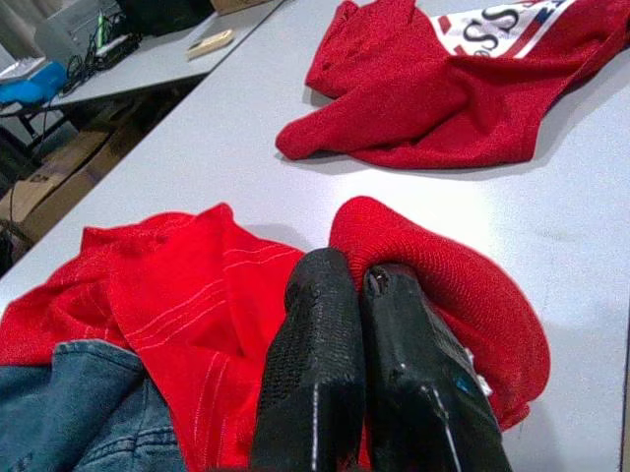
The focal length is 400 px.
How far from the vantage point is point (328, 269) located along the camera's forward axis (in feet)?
0.263

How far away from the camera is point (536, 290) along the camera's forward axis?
9.82 inches

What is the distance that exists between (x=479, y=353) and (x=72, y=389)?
0.220m

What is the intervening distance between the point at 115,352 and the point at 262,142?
353mm

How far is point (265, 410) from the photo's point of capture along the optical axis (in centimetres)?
5.8

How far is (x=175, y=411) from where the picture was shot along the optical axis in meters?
0.199

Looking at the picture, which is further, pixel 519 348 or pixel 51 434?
pixel 51 434

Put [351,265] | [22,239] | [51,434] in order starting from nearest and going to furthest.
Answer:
[351,265]
[51,434]
[22,239]

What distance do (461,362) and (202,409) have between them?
171mm

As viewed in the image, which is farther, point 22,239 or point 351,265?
point 22,239

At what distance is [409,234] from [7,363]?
1.114 feet

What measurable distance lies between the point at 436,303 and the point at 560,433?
0.162m

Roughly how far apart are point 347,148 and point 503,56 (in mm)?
170

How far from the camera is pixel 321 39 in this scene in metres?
0.692

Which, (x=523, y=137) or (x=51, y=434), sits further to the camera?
(x=523, y=137)

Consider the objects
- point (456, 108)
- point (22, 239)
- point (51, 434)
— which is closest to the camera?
point (51, 434)

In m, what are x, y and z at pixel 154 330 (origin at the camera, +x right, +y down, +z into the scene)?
(-0.093, 0.055, 0.226)

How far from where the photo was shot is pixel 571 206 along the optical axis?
0.918 feet

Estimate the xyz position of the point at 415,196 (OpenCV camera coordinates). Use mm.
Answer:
(86, -34, 346)

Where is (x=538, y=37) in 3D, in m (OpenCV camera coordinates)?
(0.210, -0.186, 0.374)

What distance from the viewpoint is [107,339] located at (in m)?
0.234

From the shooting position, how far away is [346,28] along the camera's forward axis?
0.616m

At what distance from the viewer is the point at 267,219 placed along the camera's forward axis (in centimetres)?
40.4
